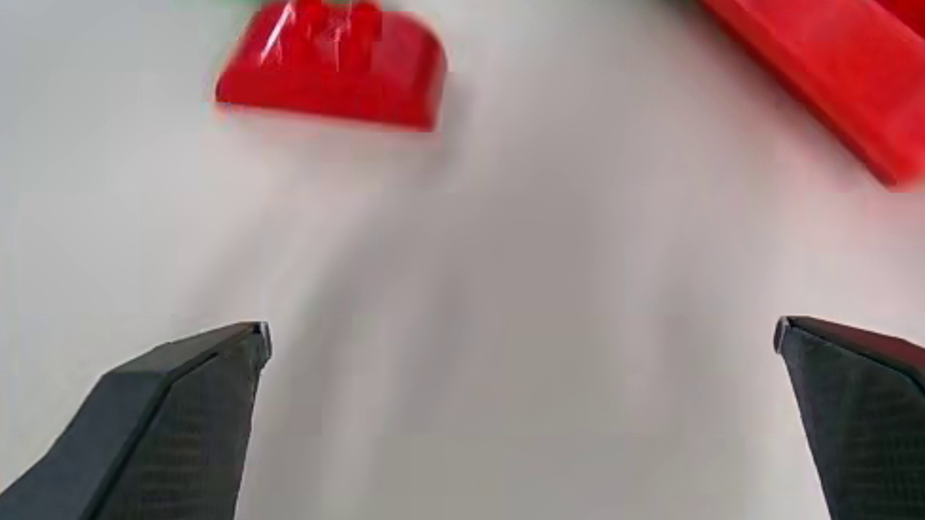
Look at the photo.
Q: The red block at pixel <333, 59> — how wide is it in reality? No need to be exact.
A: I'd estimate 0.03 m.
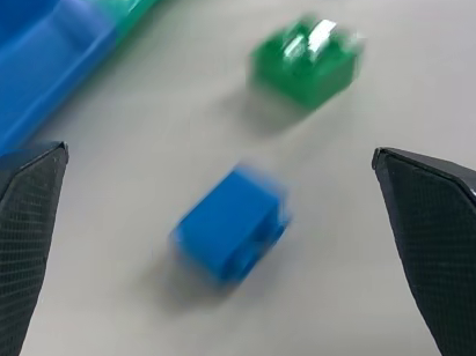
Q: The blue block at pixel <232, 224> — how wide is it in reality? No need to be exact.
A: I'd estimate 0.04 m.
